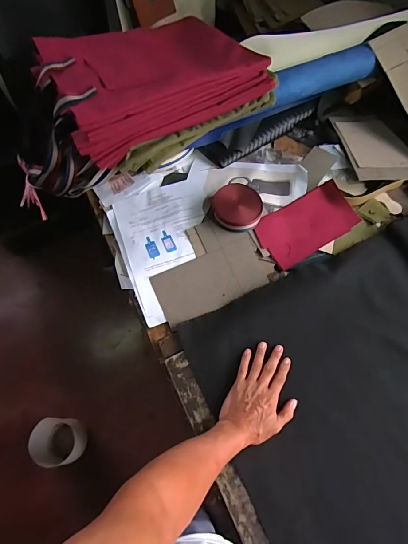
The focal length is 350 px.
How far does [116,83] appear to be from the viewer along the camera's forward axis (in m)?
0.695

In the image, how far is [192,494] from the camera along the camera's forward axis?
14.94 inches

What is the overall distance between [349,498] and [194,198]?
0.645m

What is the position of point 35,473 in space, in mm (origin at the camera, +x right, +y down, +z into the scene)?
(-675, 807, 1395)

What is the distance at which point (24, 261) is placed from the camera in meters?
1.783

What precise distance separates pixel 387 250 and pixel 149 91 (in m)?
0.572

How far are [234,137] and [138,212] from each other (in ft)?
1.035

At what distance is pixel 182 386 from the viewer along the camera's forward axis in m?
0.624

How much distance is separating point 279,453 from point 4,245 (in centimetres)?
171.1

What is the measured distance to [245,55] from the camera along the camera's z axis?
73.2 centimetres

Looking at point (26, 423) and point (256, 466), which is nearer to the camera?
point (256, 466)

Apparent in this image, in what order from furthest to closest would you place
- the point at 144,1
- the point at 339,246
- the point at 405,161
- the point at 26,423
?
the point at 26,423
the point at 144,1
the point at 405,161
the point at 339,246

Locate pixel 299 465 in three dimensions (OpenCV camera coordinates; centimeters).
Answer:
(15.3, 31.1, 55.9)

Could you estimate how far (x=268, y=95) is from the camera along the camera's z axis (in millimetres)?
759

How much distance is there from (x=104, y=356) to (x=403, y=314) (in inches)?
49.25

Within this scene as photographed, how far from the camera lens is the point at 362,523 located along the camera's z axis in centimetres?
54.4

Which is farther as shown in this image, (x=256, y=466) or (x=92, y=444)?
(x=92, y=444)

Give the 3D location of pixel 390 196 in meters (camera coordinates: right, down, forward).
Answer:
(0.444, -0.179, 0.827)

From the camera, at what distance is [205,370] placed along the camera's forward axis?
0.624m

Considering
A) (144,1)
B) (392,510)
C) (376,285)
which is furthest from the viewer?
(144,1)

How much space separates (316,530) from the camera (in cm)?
52.8

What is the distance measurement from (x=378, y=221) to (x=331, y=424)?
0.462 meters

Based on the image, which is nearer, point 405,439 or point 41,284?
point 405,439
